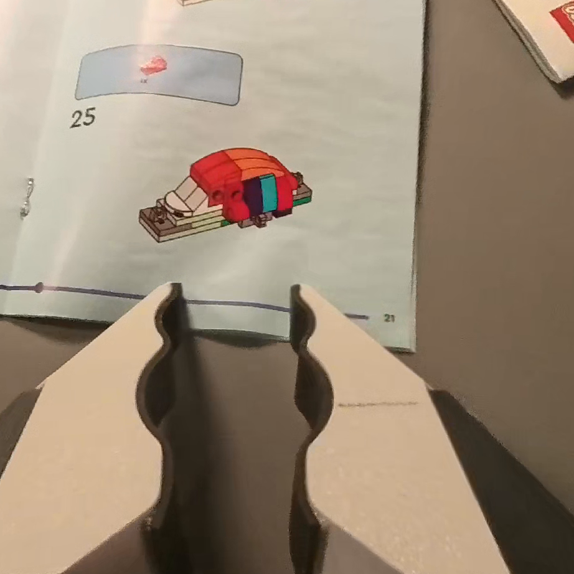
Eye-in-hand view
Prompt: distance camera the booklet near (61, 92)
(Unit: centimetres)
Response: 16.9

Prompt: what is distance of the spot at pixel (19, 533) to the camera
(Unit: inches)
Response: 2.5

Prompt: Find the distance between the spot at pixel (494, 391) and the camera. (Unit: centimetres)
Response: 15.5

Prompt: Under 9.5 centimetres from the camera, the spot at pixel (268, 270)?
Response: no

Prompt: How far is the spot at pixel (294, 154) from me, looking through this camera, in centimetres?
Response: 16.9

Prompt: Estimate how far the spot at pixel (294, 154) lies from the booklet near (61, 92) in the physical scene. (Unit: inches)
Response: 3.2

